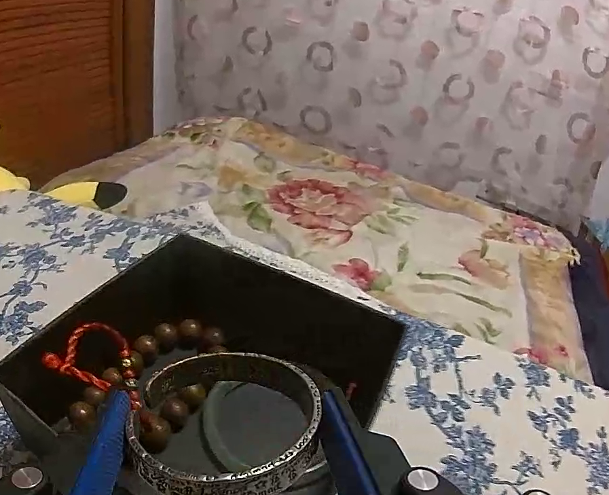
the black open box located at (227,277) z distance from camera - 0.7 feet.
closer one (the surface at (301,377), the surface at (381,22)) - The surface at (301,377).
the surface at (579,208) distance to camera - 5.7 feet.
depth reading for the surface at (507,191) - 6.1 feet.
estimated depth of the surface at (371,13) - 5.5 feet.
measured depth of the surface at (451,6) - 5.1 feet.
the surface at (339,202) distance from lens - 3.6 feet.
